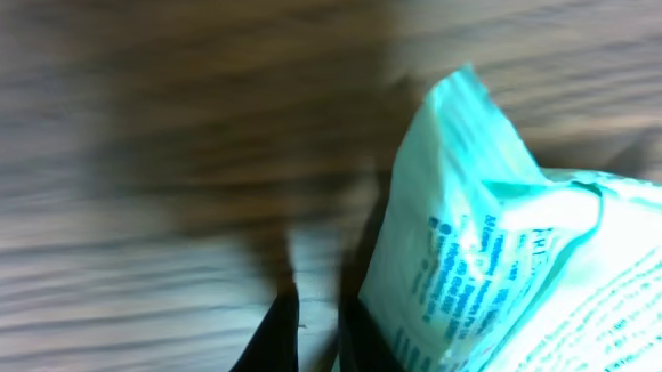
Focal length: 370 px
Input: Distance from camera to pixel (595, 119): does it exceed 20 cm? True or false?
Output: False
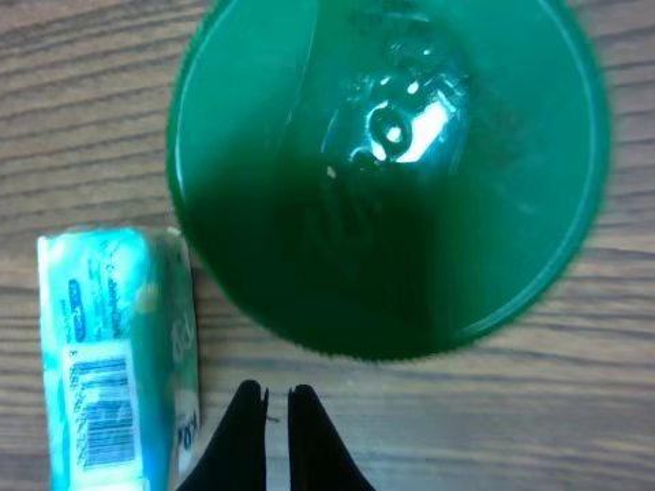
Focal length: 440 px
Input: Distance from camera to pixel (348, 71): does it exceed 3.2 cm? True or false?
Output: True
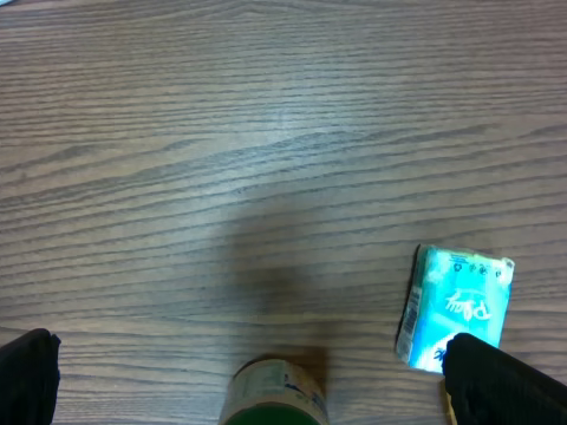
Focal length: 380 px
Input: Distance from camera to pixel (340, 98): does it exceed 40 cm? True or false?
Output: False
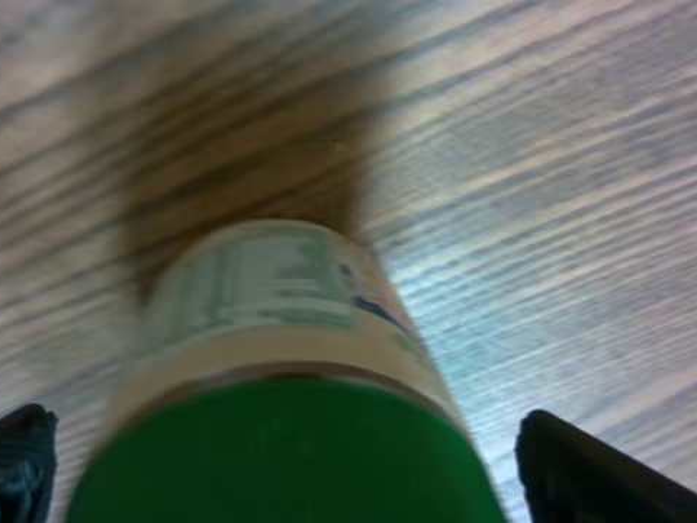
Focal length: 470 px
Input: Distance from camera to pixel (270, 47): does it exceed 24 cm? True or false?
Output: False
